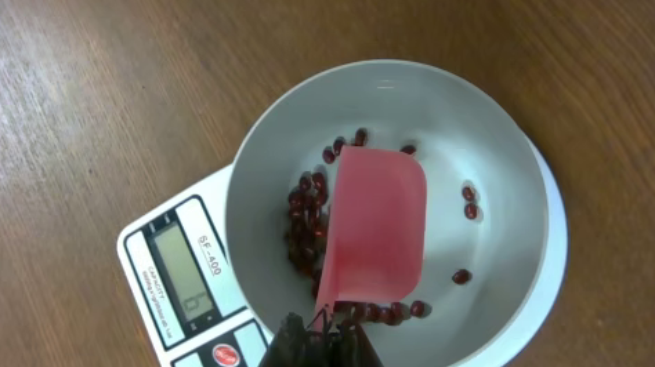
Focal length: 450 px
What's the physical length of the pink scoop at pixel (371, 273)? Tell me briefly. Measured along its longest side, the pink scoop at pixel (371, 273) is about 4.7 centimetres.
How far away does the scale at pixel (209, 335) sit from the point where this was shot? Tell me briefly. The depth of the scale at pixel (209, 335) is 23.4 centimetres.
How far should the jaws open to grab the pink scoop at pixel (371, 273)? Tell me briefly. The breadth of the pink scoop at pixel (371, 273) is about 2.9 centimetres.
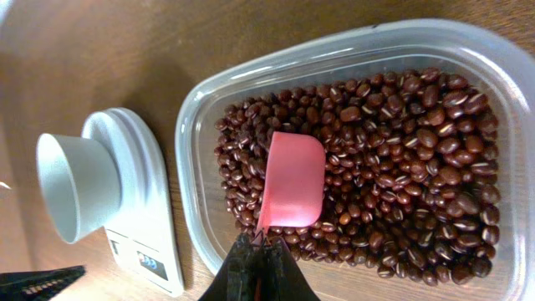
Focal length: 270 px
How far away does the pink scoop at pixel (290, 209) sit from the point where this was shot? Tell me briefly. The depth of the pink scoop at pixel (290, 209) is 11.3 centimetres.
